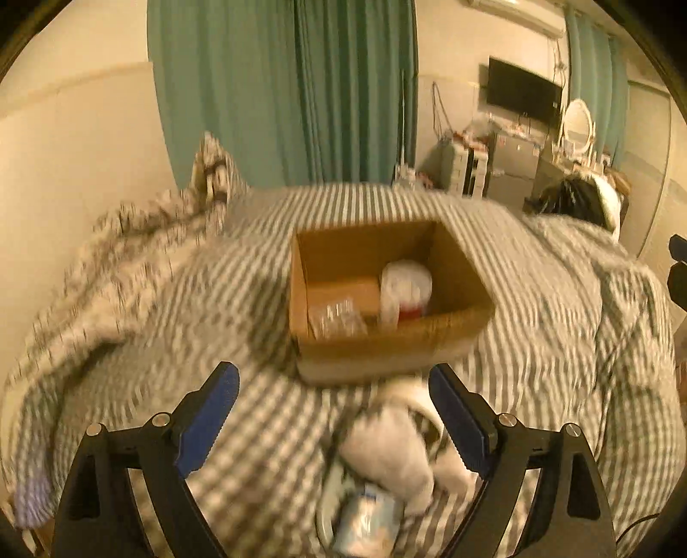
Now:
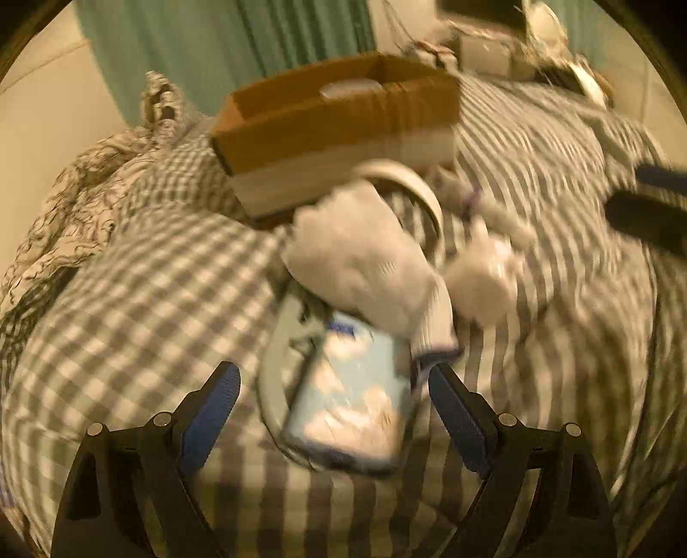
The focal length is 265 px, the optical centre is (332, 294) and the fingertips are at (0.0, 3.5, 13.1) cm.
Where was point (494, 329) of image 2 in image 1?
[457, 495]
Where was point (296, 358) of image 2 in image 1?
[336, 502]
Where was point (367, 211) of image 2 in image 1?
[399, 432]
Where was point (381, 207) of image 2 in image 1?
[408, 429]
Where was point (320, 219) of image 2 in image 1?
[368, 433]
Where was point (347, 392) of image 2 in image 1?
[368, 530]
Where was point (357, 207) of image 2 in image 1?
[393, 427]
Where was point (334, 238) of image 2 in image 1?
[374, 449]
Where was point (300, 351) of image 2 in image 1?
[338, 498]
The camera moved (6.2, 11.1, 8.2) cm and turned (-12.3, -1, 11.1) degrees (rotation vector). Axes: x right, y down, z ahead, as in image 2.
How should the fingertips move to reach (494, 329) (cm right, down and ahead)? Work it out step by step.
Match in image 1: (457, 495)
Lens distortion: too large to triangulate
Depth ~ 15.1 cm
Right of the camera ~ 10.7 cm
Down from the camera ~ 2.3 cm
Offset = (right, down, depth) - fingertips = (10.7, 2.3, 15.1) - (0.0, 3.5, 13.1) = (10.7, -1.2, 2.0) cm
Is that point where the fingertips would close? no
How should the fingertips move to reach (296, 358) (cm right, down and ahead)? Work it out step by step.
Match in image 1: (336, 502)
Lens distortion: too large to triangulate
Depth ~ 14.4 cm
Right of the camera ~ -2.1 cm
Down from the camera ~ 3.6 cm
Offset = (right, down, depth) - fingertips = (-2.1, 3.6, 14.4) - (0.0, 3.5, 13.1) = (-2.1, 0.1, 1.3) cm
Is that point where the fingertips would close? maybe
